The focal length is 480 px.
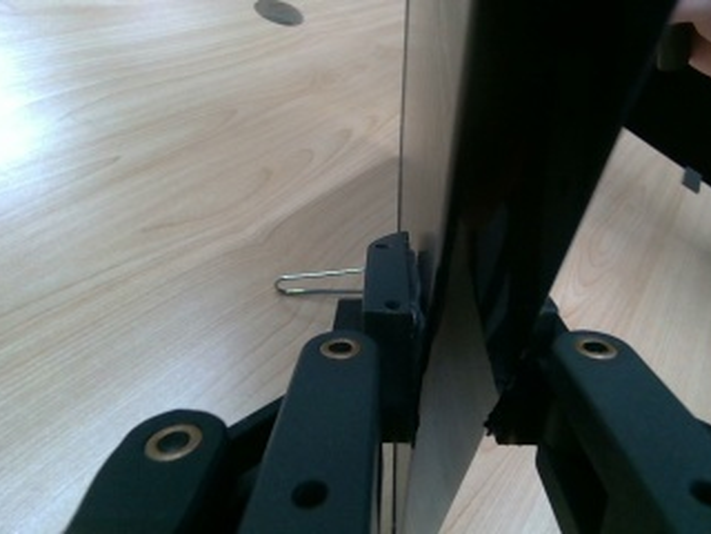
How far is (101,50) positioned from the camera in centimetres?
37.5

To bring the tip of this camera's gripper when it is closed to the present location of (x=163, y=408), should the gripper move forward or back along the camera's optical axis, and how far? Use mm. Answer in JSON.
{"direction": "forward", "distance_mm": 121}

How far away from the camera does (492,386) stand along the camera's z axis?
7.5cm

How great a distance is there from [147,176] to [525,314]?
0.979 ft

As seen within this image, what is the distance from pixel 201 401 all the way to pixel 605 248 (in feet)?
1.129

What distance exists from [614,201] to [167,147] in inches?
15.57

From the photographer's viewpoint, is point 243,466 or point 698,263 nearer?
point 243,466

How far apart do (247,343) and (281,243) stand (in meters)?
0.074

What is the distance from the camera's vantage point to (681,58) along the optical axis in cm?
36.9

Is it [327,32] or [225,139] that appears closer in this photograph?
[225,139]

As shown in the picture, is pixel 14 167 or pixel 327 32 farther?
pixel 327 32

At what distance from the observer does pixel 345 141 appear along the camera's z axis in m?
0.391

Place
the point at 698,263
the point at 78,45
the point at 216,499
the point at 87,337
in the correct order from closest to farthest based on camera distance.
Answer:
the point at 216,499 < the point at 87,337 < the point at 78,45 < the point at 698,263

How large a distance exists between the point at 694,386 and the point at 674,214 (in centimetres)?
21.2

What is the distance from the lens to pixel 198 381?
0.243m

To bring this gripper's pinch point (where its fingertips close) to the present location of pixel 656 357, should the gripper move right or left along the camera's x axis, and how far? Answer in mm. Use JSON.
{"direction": "right", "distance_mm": 205}

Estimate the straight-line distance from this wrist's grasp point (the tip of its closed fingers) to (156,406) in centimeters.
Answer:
17.5

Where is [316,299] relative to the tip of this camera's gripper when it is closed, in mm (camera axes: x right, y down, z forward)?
(-40, 17, 181)

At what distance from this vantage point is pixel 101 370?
0.768 feet

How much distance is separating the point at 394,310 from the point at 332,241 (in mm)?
240

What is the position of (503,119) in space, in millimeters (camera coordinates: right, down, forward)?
(15, -15, 48)

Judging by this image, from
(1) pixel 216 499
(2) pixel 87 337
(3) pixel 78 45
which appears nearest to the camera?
(1) pixel 216 499

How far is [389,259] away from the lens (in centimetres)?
10.5

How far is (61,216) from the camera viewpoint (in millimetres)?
278

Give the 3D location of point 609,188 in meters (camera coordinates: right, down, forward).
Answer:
(0.254, -0.079, 0.464)

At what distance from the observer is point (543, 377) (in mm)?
78

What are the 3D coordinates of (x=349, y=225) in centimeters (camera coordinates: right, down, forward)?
(-0.3, -2.8, 33.5)
